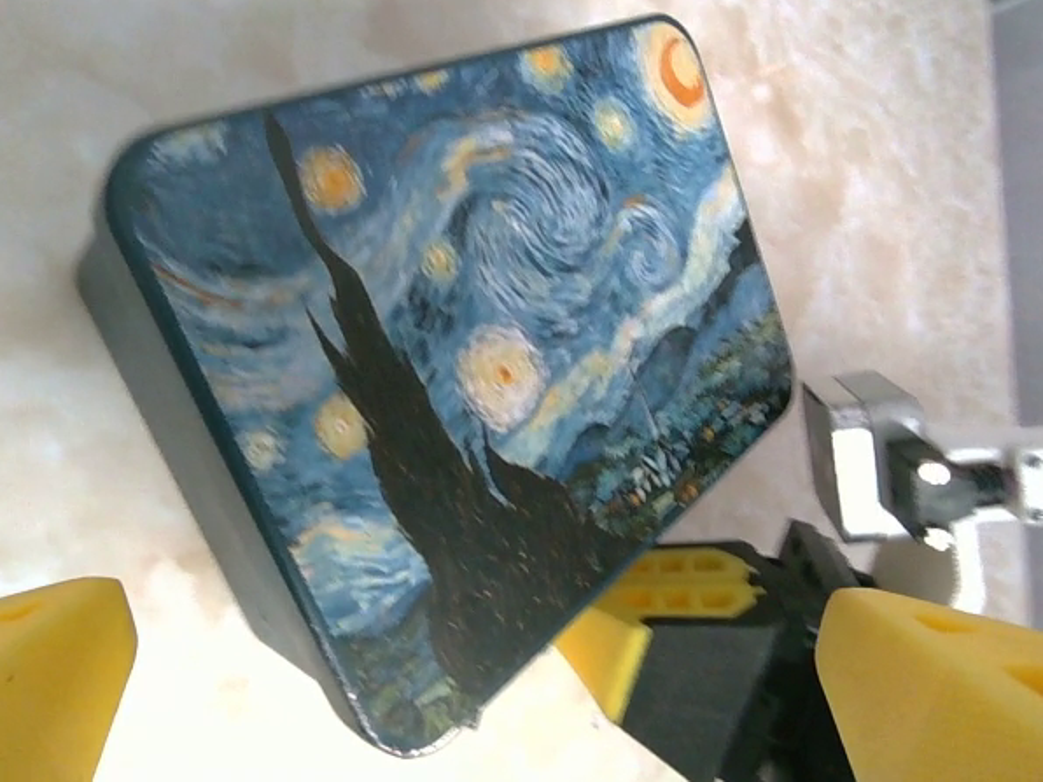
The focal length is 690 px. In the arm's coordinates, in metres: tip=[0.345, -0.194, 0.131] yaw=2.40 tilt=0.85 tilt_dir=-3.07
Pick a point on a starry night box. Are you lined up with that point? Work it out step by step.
Starry night box: pixel (441, 328)
Going straight down, the gripper lands at: (332, 574)
Error right in the picture ≈ 0.023 m
Error up in the picture ≈ 0.049 m
Picture right, in the arm's axes = (cos(yaw), sin(yaw)) = (cos(2.40), sin(2.40)) = (-0.737, 0.675)
Picture up, in the arm's axes = (-sin(yaw), cos(yaw)) = (-0.675, -0.737)
Move = error right × picture right + error up × picture up = 0.023 × (-0.737, 0.675) + 0.049 × (-0.675, -0.737) = (-0.050, -0.021) m
New position = tip + move = (0.345, -0.194) + (-0.050, -0.021) = (0.295, -0.215) m
Length of the move = √((-0.050)² + (-0.021)²) = 0.054 m
Lined up (within 0.02 m)? 0.054 ≥ 0.02, so no
